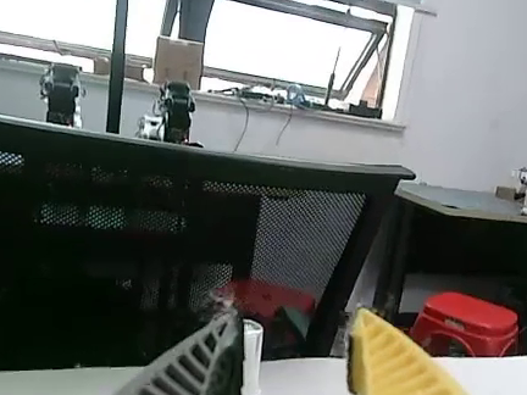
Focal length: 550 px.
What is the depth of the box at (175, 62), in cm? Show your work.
Actual size: about 15.6 cm
Edge pixels: (154, 59), (202, 66)
Apparent size = sqrt((202 - 154)^2 + (66 - 59)^2) = 49 px
Distance from the camera = focal length * actual size / apparent size = 550 * 15.6 / 49 = 175.1 cm
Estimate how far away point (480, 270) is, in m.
2.19
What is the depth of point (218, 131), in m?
2.04
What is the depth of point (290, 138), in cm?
212.9
